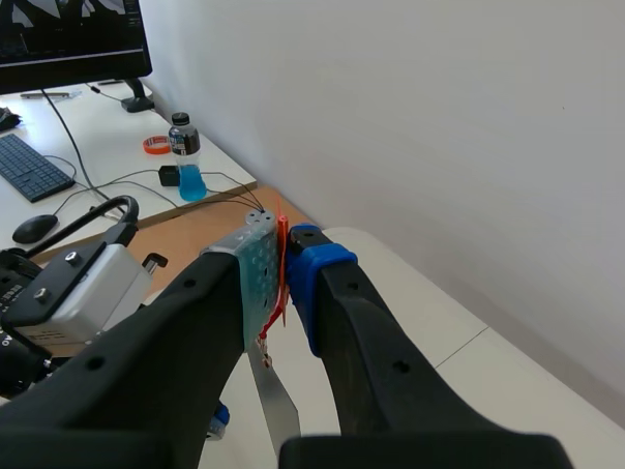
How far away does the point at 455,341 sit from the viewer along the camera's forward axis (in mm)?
485

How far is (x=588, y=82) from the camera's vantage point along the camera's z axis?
44.0 centimetres

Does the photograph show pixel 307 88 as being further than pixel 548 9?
Yes

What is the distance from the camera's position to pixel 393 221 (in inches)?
30.97

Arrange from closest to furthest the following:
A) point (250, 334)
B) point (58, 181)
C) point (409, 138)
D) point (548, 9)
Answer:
point (250, 334) → point (548, 9) → point (409, 138) → point (58, 181)

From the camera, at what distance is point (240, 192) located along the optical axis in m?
1.111

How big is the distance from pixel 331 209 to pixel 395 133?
0.286 m

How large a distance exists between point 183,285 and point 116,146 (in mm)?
1341

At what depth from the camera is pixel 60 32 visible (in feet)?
3.675

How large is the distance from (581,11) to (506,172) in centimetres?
20.6

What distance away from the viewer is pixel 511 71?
503 mm

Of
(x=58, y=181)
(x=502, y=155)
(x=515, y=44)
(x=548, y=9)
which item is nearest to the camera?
(x=548, y=9)

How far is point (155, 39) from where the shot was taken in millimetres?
1444

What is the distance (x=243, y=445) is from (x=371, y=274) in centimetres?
27.7

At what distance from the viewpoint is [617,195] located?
18.00 inches

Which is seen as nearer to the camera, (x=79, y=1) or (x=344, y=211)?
(x=344, y=211)

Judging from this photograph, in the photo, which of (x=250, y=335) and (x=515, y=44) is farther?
(x=515, y=44)

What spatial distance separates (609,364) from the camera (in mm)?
535

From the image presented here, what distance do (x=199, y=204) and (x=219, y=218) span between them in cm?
8.7

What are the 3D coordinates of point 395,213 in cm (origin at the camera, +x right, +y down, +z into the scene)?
(15.9, -4.0, 77.4)

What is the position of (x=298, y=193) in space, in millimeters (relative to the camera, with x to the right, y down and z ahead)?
(-35, -105, 1033)

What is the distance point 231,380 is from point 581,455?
357 millimetres

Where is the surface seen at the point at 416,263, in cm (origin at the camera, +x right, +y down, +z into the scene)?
(20.0, 5.6, 77.6)
